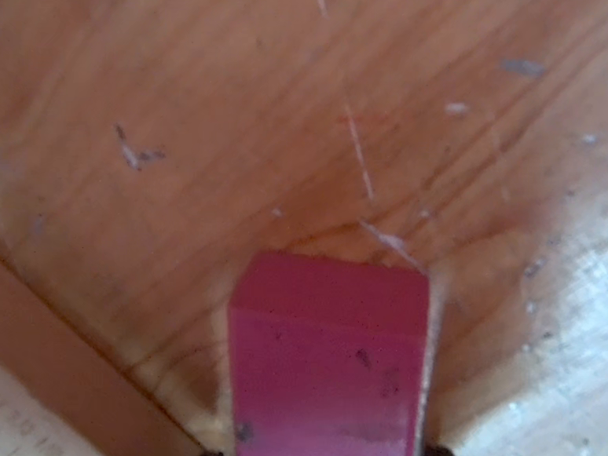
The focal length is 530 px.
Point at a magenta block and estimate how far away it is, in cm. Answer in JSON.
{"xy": [324, 319], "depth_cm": 7.4}
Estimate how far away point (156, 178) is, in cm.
8.7
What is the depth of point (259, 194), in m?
0.08
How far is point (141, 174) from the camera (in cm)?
8.7
